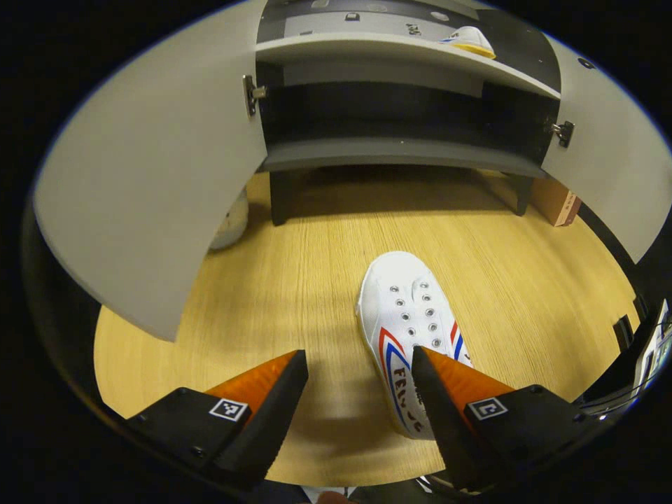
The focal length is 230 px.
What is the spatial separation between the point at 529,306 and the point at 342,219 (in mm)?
312

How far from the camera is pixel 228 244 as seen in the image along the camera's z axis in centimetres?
31.4

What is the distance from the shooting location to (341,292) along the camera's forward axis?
0.835ft

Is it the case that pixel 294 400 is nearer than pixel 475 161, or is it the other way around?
pixel 294 400

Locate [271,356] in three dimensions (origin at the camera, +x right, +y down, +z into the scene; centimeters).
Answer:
(-7.1, 12.4, 20.5)

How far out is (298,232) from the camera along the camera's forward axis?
33.2cm

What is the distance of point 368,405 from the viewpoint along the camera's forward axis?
16.4cm

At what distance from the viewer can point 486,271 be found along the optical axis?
25.1cm

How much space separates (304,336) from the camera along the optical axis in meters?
0.22

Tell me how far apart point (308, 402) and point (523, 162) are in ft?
1.64

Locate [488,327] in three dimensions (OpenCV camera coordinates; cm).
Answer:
(17.1, 9.9, 19.8)

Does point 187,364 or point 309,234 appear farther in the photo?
point 309,234

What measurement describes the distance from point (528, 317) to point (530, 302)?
28 mm

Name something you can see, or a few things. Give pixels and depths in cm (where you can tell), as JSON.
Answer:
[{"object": "white shelf", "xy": [366, 49]}, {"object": "white shoe", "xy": [409, 329], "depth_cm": 17.7}, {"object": "shoe cabinet", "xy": [401, 150], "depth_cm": 25.9}, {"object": "wooden floor", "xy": [303, 280], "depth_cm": 27.0}, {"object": "small brown box", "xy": [555, 201]}]

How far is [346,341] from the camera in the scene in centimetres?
21.3

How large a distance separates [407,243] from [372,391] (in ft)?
0.72

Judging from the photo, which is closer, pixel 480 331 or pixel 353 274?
pixel 480 331

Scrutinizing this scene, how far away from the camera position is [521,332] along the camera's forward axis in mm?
183
